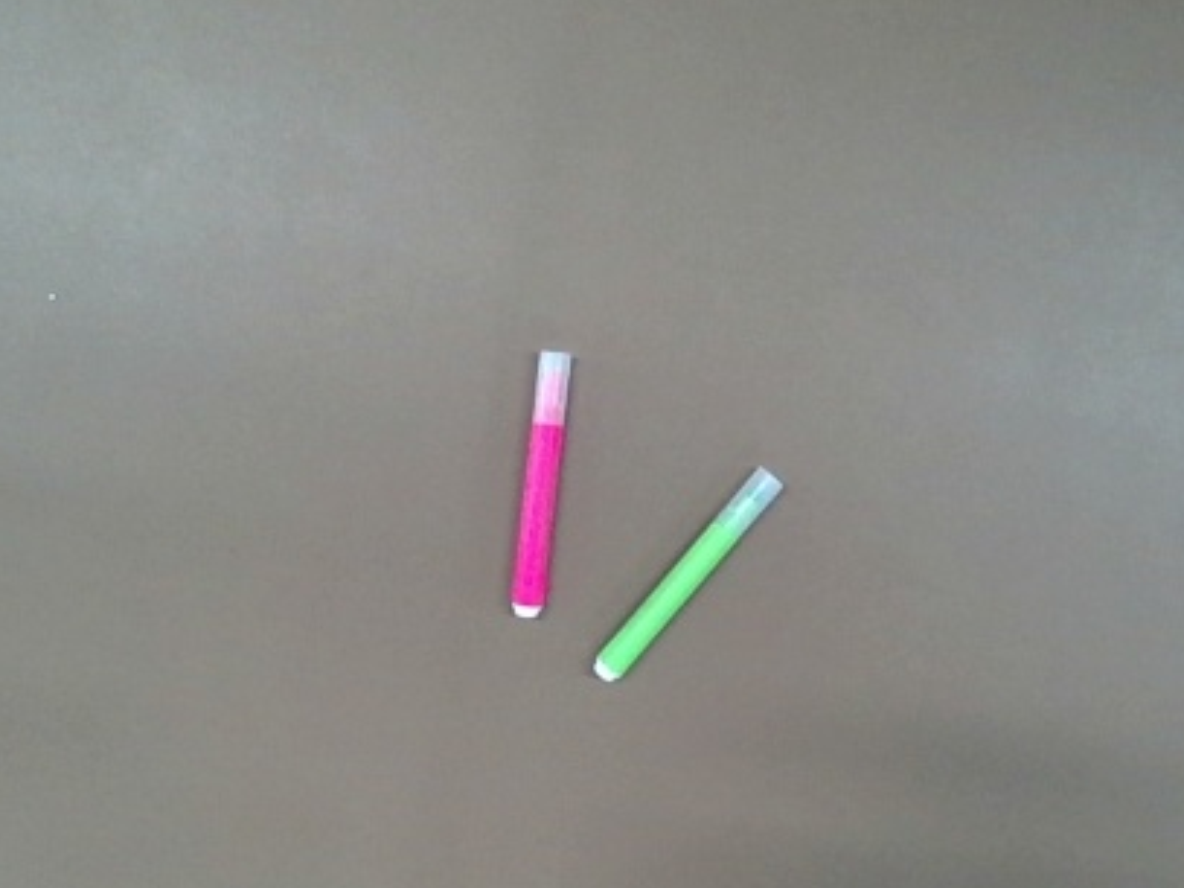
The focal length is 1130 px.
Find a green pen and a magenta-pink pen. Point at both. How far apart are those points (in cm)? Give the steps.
Green pen: at (760, 487), depth ≈ 55.8 cm
Magenta-pink pen: at (554, 365), depth ≈ 55.5 cm
Difference in the image plane ≈ 11.8 cm
Depth difference = 55.8 − 55.5 = 0.3 cm
Total distance = √(difference in the image plane² + depth difference²) = √(11.8² + 0.3²) = 11.8 cm
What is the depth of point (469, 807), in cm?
60.1
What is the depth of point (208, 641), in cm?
59.0
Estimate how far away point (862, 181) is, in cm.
54.3
